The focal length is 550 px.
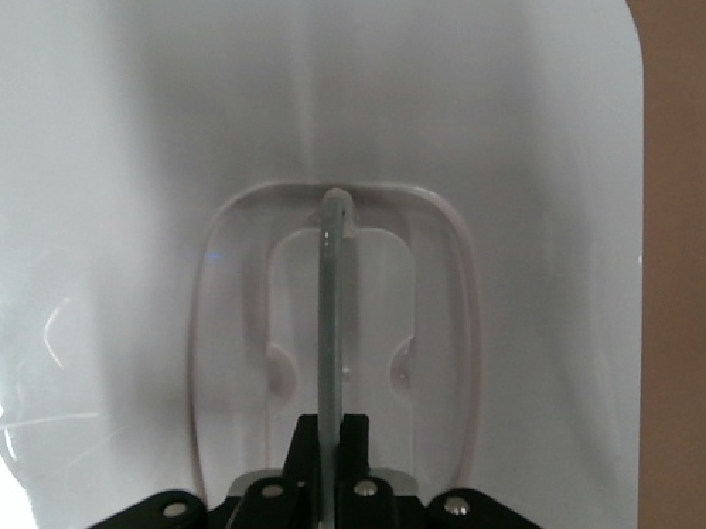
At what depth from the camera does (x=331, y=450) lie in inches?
6.06

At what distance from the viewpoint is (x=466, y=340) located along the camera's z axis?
235 millimetres

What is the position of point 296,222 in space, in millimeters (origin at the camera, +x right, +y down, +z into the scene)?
(-22, -17, 217)

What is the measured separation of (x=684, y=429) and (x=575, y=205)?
0.244 metres

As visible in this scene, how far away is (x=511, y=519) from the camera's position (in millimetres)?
107

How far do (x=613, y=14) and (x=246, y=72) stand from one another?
16.2 cm

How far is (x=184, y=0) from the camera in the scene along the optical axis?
0.203m

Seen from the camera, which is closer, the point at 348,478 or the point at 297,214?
the point at 348,478

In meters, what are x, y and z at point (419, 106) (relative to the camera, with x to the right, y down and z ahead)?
(0.028, -0.066, 0.225)

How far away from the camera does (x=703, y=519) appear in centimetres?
39.4

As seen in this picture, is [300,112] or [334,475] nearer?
[334,475]

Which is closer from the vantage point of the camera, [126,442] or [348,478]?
[348,478]

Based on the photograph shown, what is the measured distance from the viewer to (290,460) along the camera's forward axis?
5.38 inches

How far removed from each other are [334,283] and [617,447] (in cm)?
16.0

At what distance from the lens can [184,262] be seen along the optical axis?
21.0cm

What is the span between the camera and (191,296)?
21.0 centimetres

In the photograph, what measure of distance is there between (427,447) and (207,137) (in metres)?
0.154

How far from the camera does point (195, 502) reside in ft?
0.378

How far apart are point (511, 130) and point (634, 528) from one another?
189 millimetres

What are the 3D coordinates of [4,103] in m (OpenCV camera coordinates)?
(-0.121, -0.056, 0.190)

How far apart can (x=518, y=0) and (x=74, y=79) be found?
0.180 meters
